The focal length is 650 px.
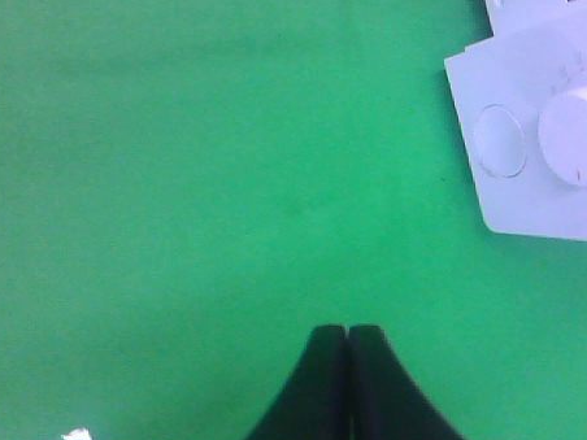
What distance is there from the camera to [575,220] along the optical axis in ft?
0.88

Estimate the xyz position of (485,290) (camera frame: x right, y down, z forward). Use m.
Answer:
(0.106, 0.039, 0.354)

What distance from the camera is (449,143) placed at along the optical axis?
34.2cm

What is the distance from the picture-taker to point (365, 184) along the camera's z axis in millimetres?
326

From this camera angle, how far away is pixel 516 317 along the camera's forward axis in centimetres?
36.3

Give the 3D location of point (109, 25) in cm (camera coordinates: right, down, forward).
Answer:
(-7.8, -8.3, 28.2)

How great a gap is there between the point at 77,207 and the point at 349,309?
0.448 feet

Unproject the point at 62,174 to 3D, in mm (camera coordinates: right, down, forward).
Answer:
(-95, -19, 278)

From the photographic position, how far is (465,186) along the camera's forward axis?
34.7cm

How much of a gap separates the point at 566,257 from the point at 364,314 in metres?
0.13

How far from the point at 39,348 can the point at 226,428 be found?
0.09 m

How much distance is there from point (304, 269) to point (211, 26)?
12.1 cm

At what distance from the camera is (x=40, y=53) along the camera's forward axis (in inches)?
10.78

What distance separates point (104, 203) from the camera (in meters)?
0.28

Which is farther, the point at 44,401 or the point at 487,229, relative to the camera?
the point at 487,229

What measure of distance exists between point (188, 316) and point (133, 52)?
118mm

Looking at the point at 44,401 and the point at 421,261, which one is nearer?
the point at 44,401

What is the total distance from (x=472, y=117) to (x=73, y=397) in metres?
0.22

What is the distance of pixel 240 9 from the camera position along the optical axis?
30.1 cm

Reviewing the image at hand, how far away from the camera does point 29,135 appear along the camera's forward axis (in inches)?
10.76
